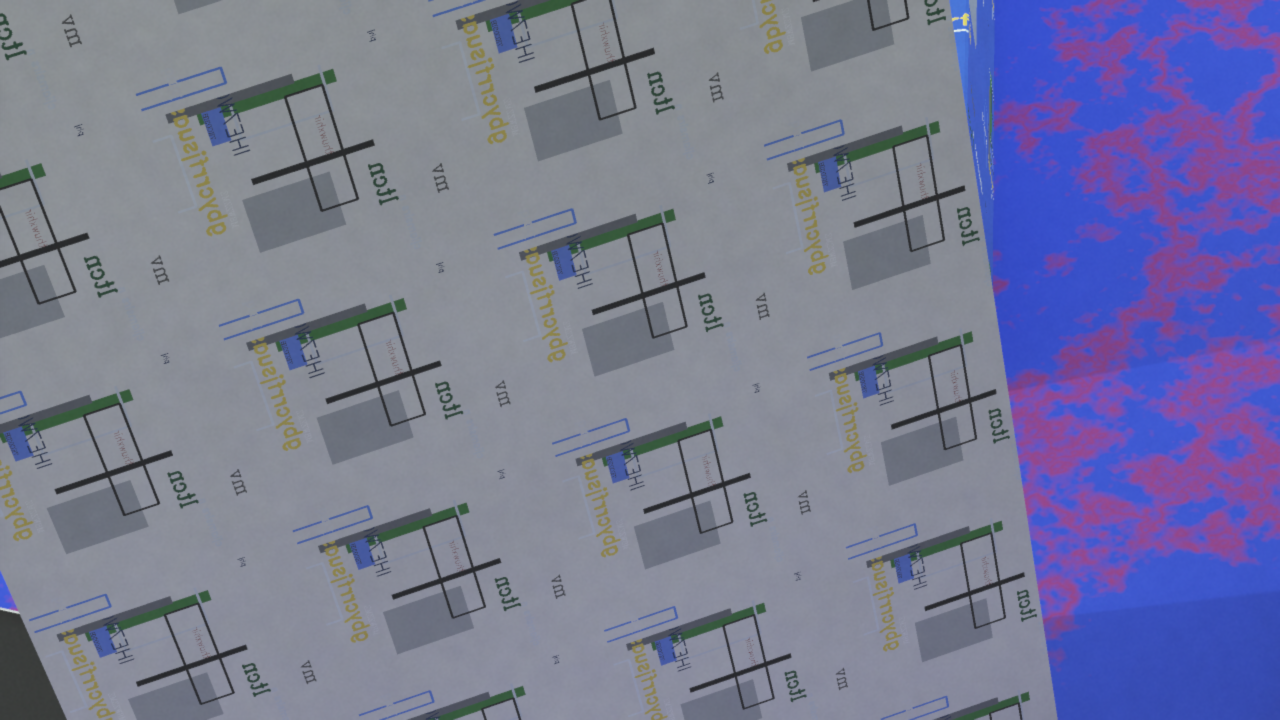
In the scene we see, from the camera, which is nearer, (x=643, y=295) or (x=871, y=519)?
(x=643, y=295)

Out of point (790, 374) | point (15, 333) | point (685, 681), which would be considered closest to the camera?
point (15, 333)

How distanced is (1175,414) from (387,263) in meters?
0.289

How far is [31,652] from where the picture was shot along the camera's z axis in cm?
81.4

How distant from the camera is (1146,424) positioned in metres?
0.812

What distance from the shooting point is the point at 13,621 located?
824 millimetres

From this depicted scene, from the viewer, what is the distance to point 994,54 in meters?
0.942

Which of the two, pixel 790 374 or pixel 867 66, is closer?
pixel 867 66

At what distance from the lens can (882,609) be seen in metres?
0.681

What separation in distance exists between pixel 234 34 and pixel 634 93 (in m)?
0.076

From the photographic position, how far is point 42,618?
619 millimetres

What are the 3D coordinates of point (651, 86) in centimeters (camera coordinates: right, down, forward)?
(0.2, -5.0, 58.4)

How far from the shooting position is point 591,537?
64.6cm

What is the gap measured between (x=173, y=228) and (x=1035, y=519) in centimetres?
29.3

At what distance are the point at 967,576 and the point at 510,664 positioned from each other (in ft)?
0.329

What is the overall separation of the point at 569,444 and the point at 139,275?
0.321 ft

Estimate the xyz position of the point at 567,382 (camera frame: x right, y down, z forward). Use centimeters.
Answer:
(-1.4, 0.4, 62.0)

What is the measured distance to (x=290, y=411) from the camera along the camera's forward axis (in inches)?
23.83

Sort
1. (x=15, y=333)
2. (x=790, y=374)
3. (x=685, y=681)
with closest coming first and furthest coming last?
(x=15, y=333) → (x=790, y=374) → (x=685, y=681)

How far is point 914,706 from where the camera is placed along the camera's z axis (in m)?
0.702

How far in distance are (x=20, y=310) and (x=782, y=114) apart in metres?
0.144

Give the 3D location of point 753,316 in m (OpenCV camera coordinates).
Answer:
(0.022, -0.008, 0.623)

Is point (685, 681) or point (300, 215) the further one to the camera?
point (685, 681)
